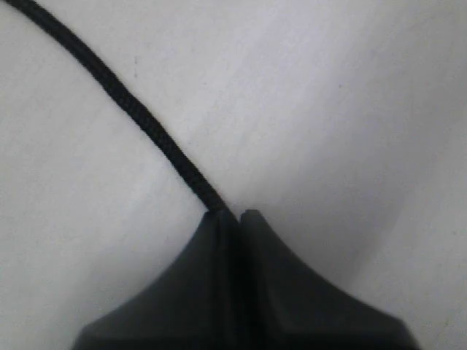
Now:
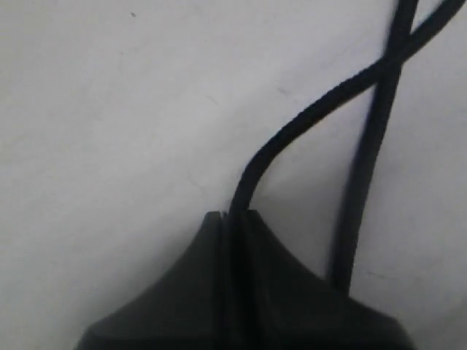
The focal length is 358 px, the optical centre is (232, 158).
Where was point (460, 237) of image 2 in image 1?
out of view
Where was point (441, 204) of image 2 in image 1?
out of view
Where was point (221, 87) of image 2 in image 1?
out of view
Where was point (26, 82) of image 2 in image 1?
out of view
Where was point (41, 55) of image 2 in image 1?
out of view
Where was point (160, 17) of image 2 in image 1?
out of view
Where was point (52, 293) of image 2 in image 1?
out of view
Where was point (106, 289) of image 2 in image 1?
out of view
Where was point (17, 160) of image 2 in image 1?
out of view
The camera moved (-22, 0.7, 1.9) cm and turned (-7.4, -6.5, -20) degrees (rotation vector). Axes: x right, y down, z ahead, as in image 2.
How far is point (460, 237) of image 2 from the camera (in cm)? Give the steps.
In image 1: out of view, so can't triangulate
Depth by eye ≈ 12.0 cm
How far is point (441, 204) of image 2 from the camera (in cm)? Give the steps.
In image 1: out of view, so can't triangulate
Depth by eye ≈ 12.1 cm
